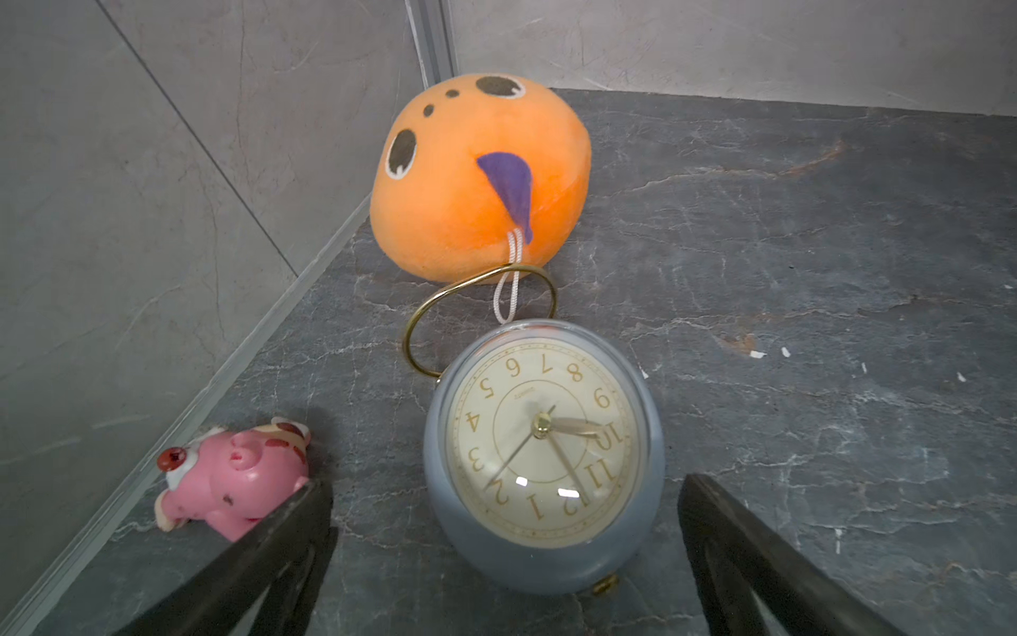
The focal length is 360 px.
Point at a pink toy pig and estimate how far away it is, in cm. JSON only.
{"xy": [237, 485], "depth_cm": 13.5}
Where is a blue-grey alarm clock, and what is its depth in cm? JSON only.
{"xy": [543, 469], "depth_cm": 11.6}
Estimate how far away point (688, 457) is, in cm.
15.6
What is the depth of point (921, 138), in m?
0.277
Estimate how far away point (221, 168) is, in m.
0.243
